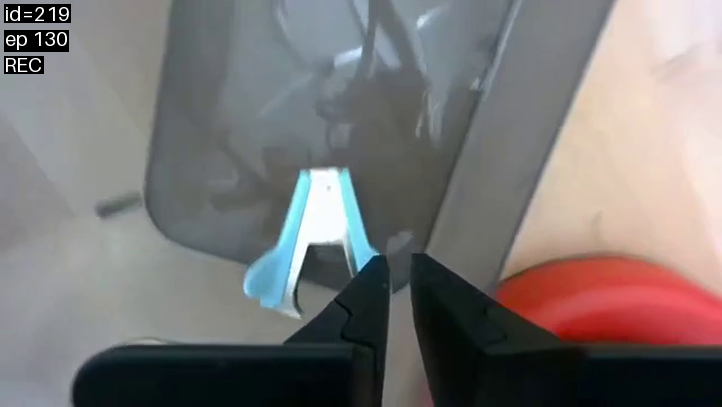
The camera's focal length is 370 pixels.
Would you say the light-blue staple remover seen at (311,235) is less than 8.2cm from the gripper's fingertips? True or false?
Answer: True.
